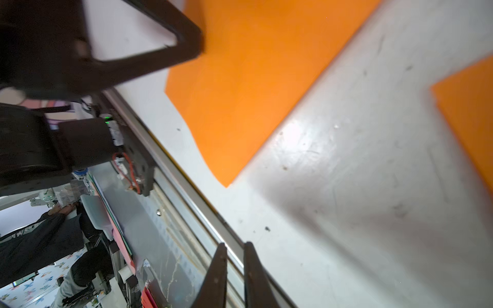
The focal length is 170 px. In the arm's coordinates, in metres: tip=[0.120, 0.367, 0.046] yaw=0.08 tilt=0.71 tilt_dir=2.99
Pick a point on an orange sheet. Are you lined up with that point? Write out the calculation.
Orange sheet: pixel (273, 42)
Spot straight below the gripper: (274, 215)
Gap right in the image ≈ -0.006 m
Gap up in the image ≈ 0.103 m
Image right, in the arm's axes = (cos(yaw), sin(yaw)) = (cos(0.08), sin(0.08)) = (0.997, 0.080)
Image up, in the arm's axes = (-sin(yaw), cos(yaw)) = (-0.080, 0.997)
Move = gap right × image right + gap up × image up = -0.006 × (0.997, 0.080) + 0.103 × (-0.080, 0.997) = (-0.014, 0.102) m
Goal = tip + move = (0.120, 0.367) + (-0.014, 0.102) = (0.106, 0.469) m
Distance to move = √((-0.014)² + 0.102²) = 0.103 m
Lined up (within 0.02 m)? 0.103 ≥ 0.02, so no
